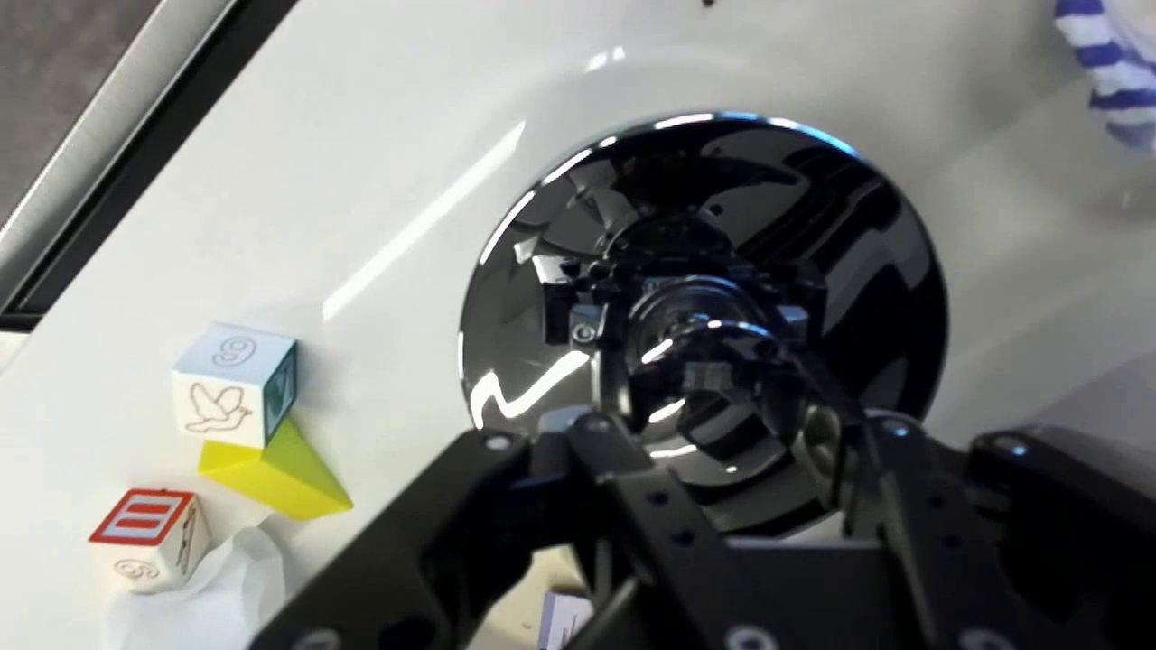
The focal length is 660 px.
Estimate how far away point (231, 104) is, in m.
0.20
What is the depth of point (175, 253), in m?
0.23
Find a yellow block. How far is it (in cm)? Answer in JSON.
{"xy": [275, 474], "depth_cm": 25.6}
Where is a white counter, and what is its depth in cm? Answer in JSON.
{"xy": [380, 153], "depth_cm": 20.8}
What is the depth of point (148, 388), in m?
0.26
